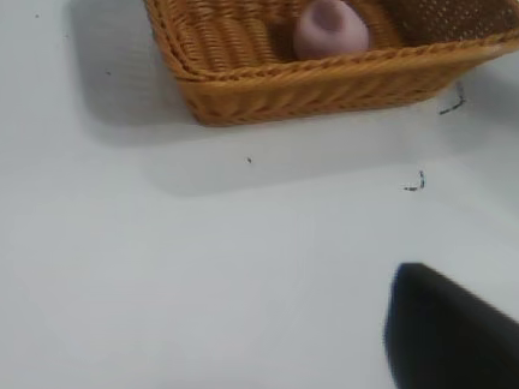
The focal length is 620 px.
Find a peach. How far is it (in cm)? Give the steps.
Position in the image: (330, 25)
Endpoints: (296, 30), (364, 22)
Apparent size = sqrt((364 - 296)^2 + (30 - 22)^2) = 68 px
Actual size: about 5.1 cm
Depth = focal length * actual size / apparent size = 620 * 5.1 / 68 = 46.5 cm
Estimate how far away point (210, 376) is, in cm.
35.2
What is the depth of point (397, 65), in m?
0.41
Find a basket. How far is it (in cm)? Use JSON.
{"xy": [323, 78], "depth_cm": 40.5}
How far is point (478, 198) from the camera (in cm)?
43.7
